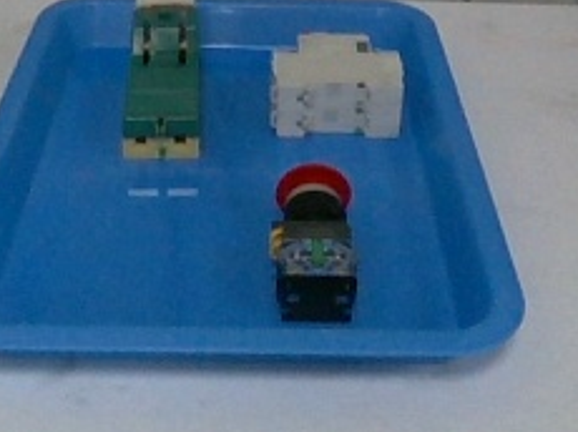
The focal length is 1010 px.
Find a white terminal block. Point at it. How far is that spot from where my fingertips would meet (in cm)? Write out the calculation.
Where the fingertips would meet: at (342, 293), depth ≈ 10.2 cm
White terminal block: at (338, 86), depth ≈ 58.3 cm
Ahead = object depth - fingertip depth = 58.3 - 10.2 = 48.1 cm
Right of the fingertips ≈ 3.9 cm
Down from the fingertips ≈ -1.9 cm
Distance = √(ahead² + right² + down²) = √(48.1² + 3.9² + (-1.9)²) = 48.3 cm
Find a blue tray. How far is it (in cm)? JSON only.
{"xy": [86, 249], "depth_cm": 50.9}
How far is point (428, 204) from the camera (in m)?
0.542
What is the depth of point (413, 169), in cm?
57.1
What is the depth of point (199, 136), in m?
0.596
